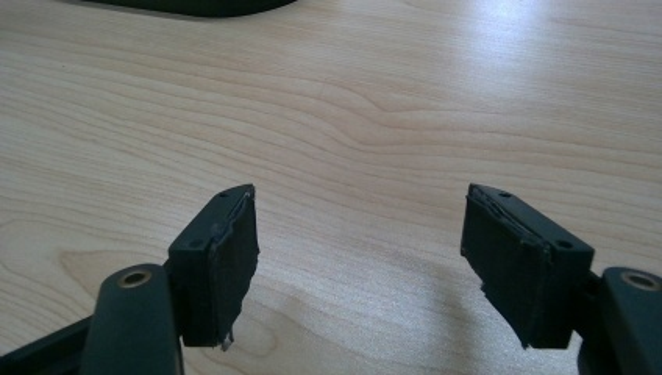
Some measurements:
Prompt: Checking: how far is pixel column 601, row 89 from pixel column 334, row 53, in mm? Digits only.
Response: 140

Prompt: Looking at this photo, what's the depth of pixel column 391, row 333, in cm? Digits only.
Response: 11.3

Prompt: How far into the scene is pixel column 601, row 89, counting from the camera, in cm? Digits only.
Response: 16.4

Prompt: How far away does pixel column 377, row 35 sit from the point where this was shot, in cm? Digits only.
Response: 21.0

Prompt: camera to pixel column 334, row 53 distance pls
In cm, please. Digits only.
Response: 20.4

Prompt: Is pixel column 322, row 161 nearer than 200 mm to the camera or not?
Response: Yes.

